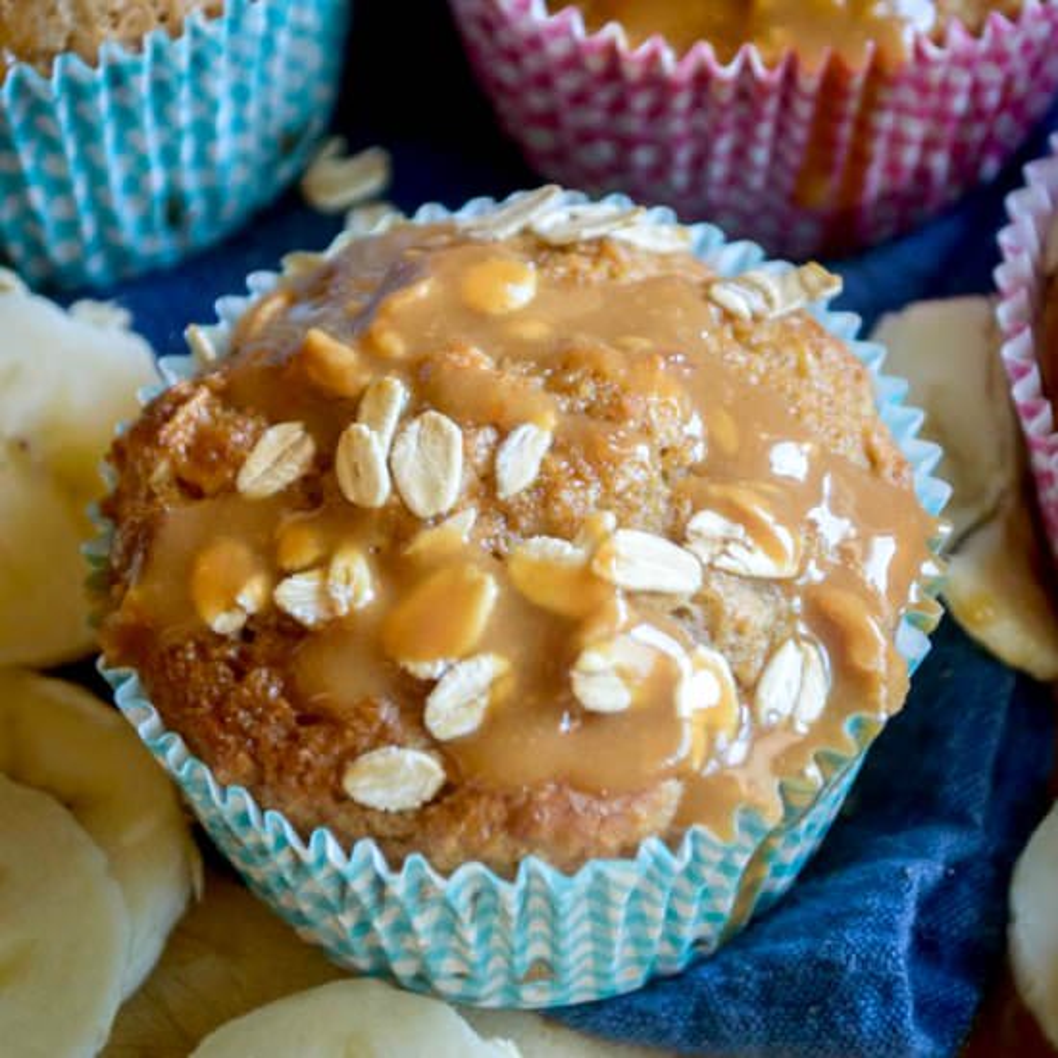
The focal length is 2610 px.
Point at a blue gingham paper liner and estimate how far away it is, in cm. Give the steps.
Pixel: (539, 903)
Edges: (326, 949), (937, 545)
Apparent size = √((937 - 326)² + (949 - 545)²) = 732 px
True size ≈ 5.7 cm
Distance = focal length × true size / apparent size = 2610 × 5.7 / 732 = 20.3 cm
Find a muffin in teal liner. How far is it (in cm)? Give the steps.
Pixel: (518, 587)
Edges: (143, 737), (916, 431)
Apparent size = √((916 - 143)² + (737 - 431)²) = 831 px
True size ≈ 6.4 cm
Distance = focal length × true size / apparent size = 2610 × 6.4 / 831 = 20.1 cm
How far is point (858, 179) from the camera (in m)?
0.256
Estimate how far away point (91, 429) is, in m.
0.235
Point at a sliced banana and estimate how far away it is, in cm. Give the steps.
Pixel: (958, 399)
Edges: (930, 302), (991, 512)
Apparent size = √((991 - 930)² + (512 - 302)²) = 219 px
True size ≈ 2.1 cm
Distance = focal length × true size / apparent size = 2610 × 2.1 / 219 = 25.0 cm
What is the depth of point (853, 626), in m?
0.199
